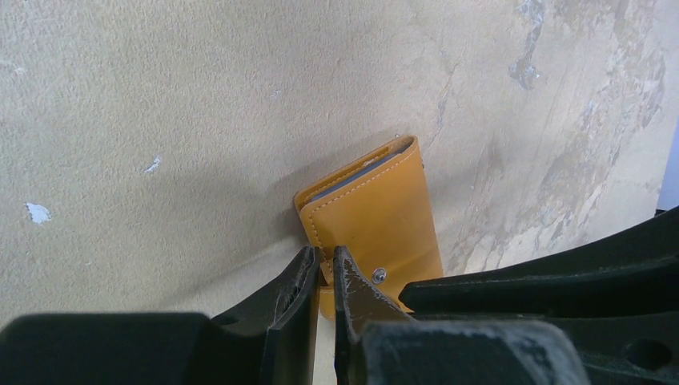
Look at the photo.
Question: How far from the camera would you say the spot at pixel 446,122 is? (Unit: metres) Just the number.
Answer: 0.204

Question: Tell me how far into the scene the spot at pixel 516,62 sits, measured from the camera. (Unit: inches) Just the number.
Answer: 8.9

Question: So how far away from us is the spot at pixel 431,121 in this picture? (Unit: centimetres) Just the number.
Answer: 19.7

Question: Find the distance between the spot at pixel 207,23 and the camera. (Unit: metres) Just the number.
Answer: 0.123

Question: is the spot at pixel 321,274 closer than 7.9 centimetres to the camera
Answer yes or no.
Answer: No.

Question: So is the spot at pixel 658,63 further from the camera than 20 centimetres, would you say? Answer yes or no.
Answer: Yes.

